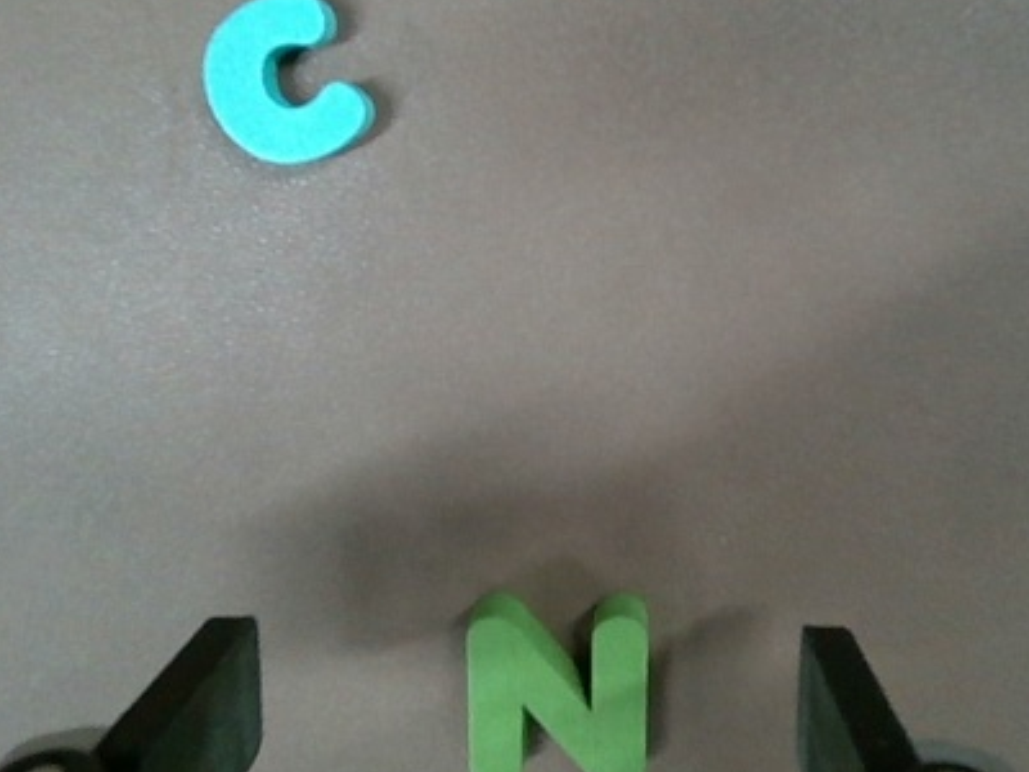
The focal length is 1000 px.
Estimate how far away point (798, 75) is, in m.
0.152
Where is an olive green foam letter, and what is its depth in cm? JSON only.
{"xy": [523, 675], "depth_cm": 16.1}
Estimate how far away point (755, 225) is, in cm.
15.6
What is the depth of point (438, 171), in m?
0.155
